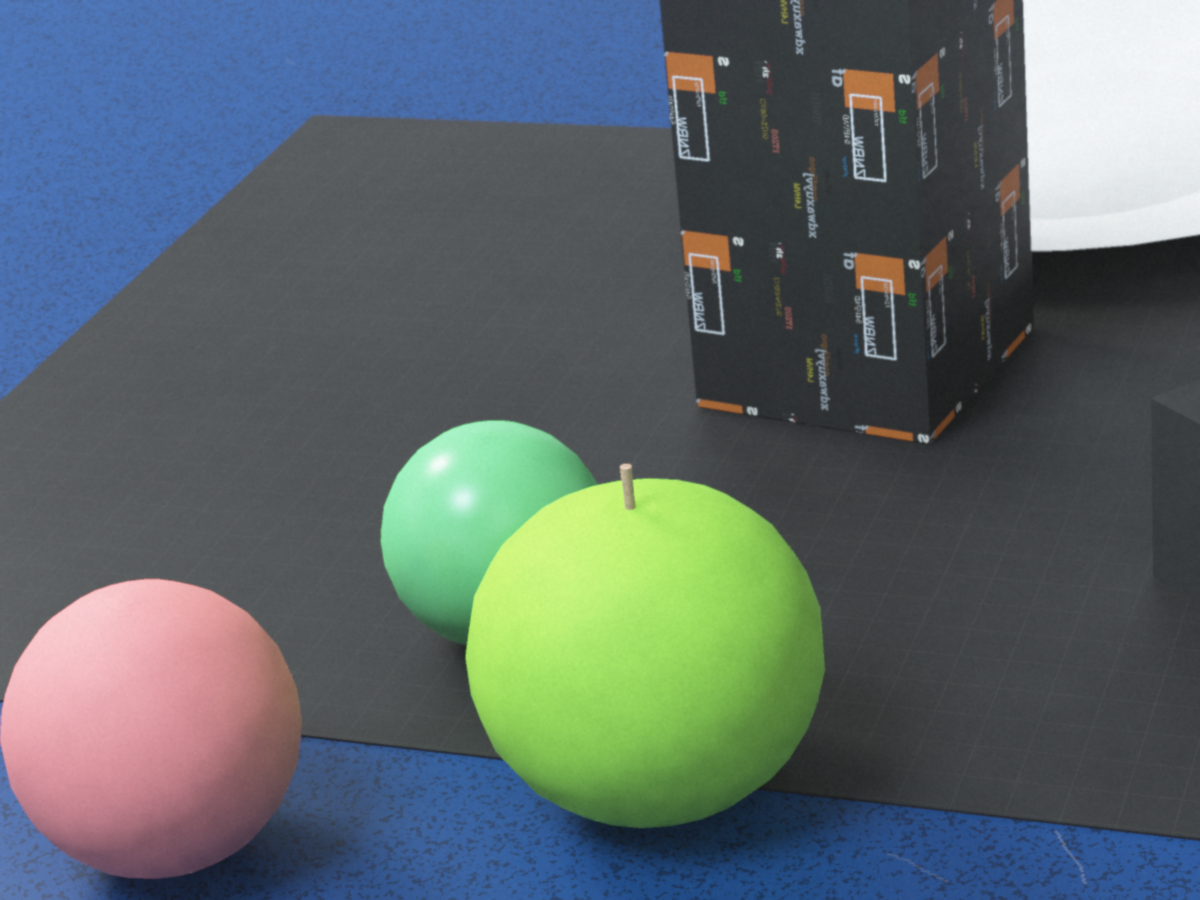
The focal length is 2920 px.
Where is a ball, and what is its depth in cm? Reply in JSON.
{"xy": [151, 729], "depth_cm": 62.3}
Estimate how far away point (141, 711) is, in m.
0.624
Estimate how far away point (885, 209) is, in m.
0.779
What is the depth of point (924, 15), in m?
0.759
